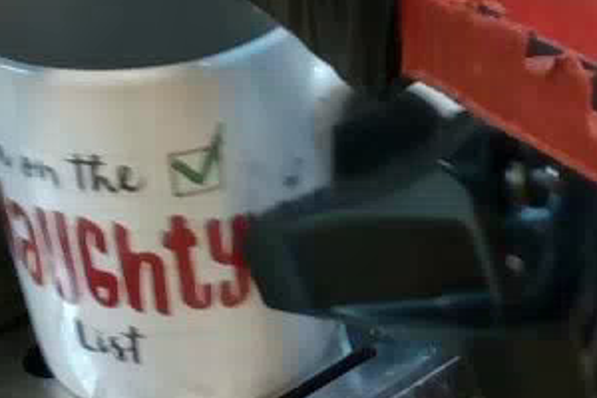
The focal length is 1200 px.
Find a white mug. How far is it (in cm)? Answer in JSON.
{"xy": [150, 112], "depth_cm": 25.6}
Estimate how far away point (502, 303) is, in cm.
22.9
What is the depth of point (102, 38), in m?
0.293
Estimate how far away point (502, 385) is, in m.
0.232
